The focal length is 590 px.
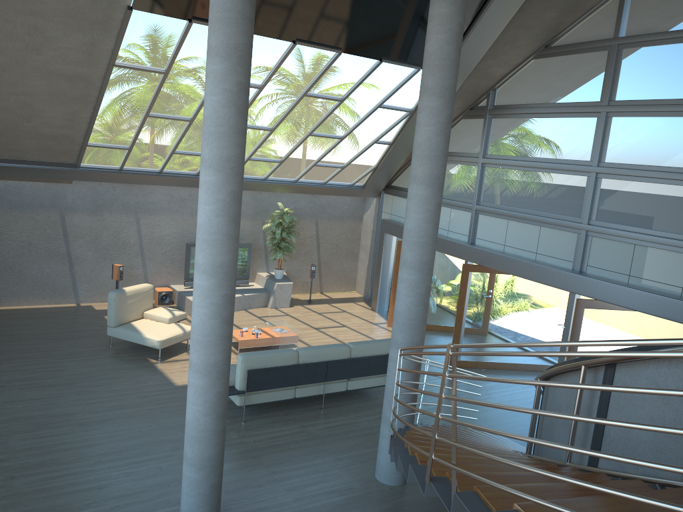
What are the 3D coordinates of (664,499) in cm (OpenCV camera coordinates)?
(150, 113, 274)

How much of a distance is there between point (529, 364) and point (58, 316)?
927 centimetres

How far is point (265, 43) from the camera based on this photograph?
27.7 feet

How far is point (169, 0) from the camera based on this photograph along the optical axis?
731cm

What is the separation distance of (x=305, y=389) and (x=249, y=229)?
22.0ft

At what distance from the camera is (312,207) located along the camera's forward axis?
50.1 ft

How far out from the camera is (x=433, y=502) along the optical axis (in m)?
6.58

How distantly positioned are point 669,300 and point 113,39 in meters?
8.15

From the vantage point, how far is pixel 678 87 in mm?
7920

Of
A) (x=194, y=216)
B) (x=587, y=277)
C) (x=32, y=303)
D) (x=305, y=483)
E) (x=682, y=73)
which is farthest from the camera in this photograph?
(x=194, y=216)

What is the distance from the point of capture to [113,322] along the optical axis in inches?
401

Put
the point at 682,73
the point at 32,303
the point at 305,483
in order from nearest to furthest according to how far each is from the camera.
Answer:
the point at 305,483
the point at 682,73
the point at 32,303

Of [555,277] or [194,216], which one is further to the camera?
[194,216]

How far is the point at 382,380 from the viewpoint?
9.27 m

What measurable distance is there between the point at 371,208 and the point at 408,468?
12172 mm

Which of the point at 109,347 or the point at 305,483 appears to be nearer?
the point at 305,483

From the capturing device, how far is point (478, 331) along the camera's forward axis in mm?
11034

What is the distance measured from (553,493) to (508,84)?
8.92 metres

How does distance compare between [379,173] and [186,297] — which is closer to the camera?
[186,297]

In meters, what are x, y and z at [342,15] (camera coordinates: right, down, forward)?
(0.01, -3.30, 8.12)

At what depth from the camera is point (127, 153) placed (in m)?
10.9

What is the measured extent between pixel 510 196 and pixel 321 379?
187 inches

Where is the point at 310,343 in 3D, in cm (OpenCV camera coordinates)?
(-61, 172, 1167)
